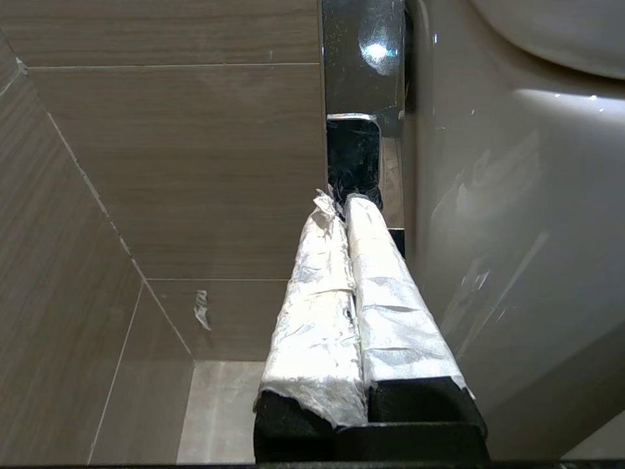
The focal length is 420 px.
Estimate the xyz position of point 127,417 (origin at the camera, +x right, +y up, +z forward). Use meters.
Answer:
(-0.252, -0.248, 0.556)

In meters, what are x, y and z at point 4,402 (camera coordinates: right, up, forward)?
(-0.250, -0.136, 0.329)

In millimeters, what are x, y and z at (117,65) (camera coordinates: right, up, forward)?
(-152, 131, 323)

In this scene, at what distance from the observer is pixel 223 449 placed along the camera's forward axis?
0.695 metres

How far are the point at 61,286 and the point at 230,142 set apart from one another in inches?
8.94

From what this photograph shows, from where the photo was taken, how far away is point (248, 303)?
62.2 cm

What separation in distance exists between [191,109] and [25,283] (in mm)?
211

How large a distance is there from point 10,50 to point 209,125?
0.518ft

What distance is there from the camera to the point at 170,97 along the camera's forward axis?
0.350 m

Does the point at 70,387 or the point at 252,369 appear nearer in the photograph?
the point at 70,387

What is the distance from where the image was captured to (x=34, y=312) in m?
0.373

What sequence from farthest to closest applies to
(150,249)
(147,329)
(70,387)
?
1. (147,329)
2. (150,249)
3. (70,387)

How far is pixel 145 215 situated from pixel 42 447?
0.243m

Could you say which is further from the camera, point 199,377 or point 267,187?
point 199,377

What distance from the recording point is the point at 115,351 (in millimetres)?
531

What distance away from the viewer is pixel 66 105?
0.347 metres

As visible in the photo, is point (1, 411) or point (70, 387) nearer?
point (1, 411)

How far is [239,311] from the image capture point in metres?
0.638

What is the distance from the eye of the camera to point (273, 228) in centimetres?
49.3

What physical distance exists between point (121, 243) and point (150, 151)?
0.515 ft

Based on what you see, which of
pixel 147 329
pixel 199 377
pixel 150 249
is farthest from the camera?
pixel 199 377

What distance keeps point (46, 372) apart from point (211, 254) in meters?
0.213

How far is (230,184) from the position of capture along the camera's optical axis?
43.4cm
